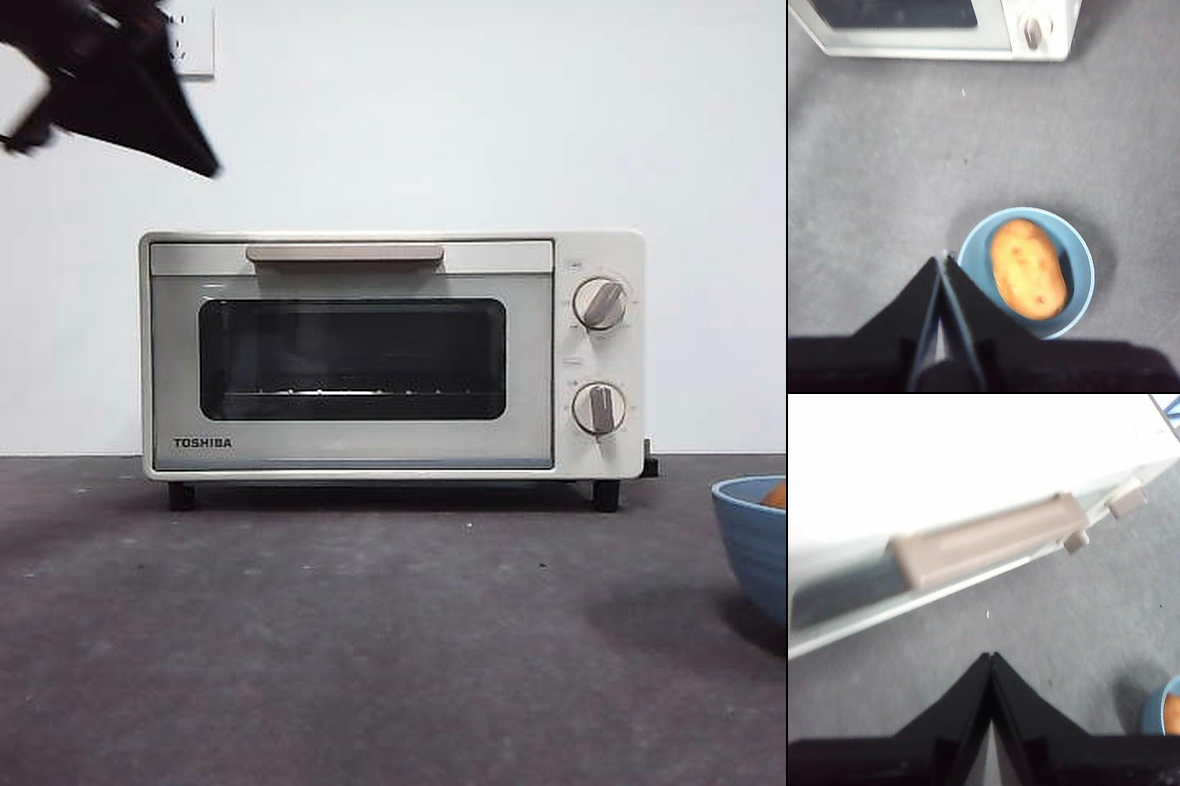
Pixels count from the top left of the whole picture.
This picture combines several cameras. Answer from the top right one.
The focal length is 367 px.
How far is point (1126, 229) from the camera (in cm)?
37.0
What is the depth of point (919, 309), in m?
0.091
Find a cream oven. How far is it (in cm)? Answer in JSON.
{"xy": [920, 25], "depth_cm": 45.8}
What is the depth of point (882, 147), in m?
0.504
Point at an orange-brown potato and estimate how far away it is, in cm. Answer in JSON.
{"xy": [1027, 268], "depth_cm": 32.7}
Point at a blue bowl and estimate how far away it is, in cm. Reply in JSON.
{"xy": [1083, 270], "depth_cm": 33.1}
